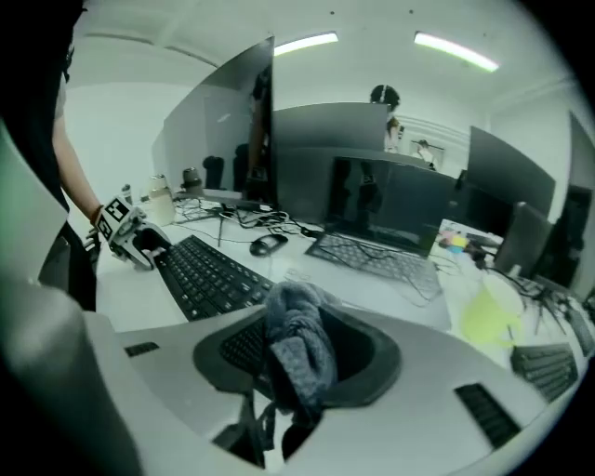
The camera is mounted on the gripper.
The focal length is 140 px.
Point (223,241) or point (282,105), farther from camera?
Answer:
point (282,105)
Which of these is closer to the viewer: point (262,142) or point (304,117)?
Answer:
point (262,142)
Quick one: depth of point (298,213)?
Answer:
47.7 centimetres
